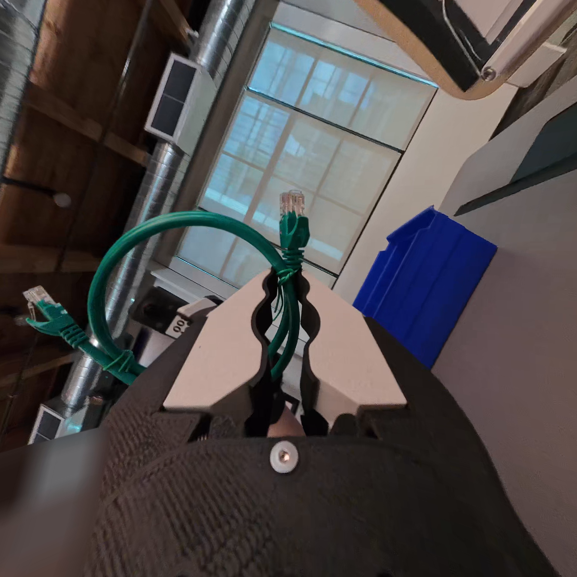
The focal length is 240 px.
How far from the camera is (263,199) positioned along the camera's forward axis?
3.02 metres

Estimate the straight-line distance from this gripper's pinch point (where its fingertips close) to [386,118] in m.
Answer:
3.34

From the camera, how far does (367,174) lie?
9.115ft

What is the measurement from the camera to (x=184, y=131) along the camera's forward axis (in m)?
2.19

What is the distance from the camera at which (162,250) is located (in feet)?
10.43

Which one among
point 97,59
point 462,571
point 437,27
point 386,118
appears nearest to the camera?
point 462,571

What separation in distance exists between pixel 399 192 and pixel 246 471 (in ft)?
10.19

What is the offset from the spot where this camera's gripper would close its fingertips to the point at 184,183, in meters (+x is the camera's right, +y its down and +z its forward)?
(-1.306, -1.298, 2.878)

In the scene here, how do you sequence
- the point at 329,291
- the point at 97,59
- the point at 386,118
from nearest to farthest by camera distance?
1. the point at 329,291
2. the point at 97,59
3. the point at 386,118

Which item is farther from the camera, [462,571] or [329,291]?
[329,291]

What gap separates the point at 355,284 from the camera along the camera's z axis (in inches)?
112.07

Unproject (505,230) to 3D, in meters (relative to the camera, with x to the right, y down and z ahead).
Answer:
(0.288, -0.077, 0.321)

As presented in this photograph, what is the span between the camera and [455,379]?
280 millimetres

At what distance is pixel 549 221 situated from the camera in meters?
0.26

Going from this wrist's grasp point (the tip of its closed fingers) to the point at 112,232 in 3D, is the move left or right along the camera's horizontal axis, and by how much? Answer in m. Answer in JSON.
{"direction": "left", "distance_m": 2.099}

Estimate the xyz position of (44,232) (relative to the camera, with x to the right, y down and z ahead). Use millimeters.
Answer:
(-2321, -529, 2298)

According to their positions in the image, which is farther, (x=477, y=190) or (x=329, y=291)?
(x=477, y=190)

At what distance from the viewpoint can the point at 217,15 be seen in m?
2.12

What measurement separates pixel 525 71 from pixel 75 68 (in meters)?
3.92

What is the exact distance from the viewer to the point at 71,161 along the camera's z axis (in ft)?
7.31

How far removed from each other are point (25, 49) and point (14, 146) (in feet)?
3.43

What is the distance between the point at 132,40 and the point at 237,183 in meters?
1.48

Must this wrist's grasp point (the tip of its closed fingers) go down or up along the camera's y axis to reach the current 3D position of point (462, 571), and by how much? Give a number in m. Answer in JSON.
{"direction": "down", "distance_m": 0.057}

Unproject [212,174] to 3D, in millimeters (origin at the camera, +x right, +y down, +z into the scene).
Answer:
(-977, -1461, 3093)

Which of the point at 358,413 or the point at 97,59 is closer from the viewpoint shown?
the point at 358,413

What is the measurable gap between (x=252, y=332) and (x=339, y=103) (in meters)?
3.48

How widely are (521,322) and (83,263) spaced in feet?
10.70
